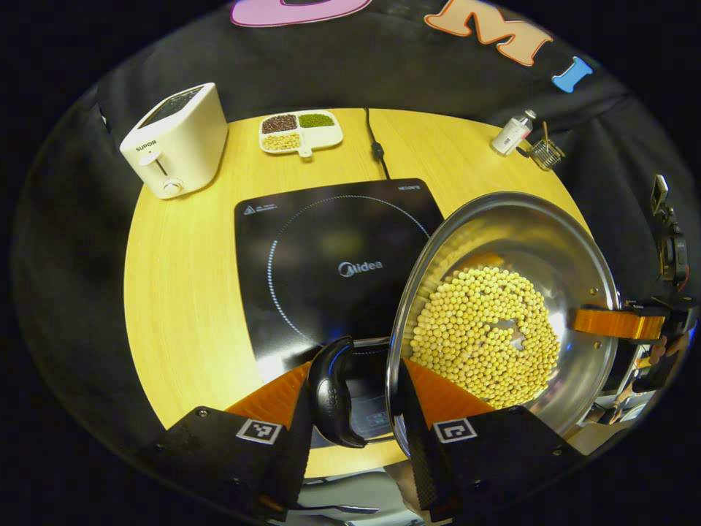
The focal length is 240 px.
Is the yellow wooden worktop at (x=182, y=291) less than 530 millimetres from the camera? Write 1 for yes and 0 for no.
1
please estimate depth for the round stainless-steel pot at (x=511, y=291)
195 millimetres
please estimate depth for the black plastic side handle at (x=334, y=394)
105 millimetres
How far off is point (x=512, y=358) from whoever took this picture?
173 millimetres
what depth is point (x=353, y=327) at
229 millimetres
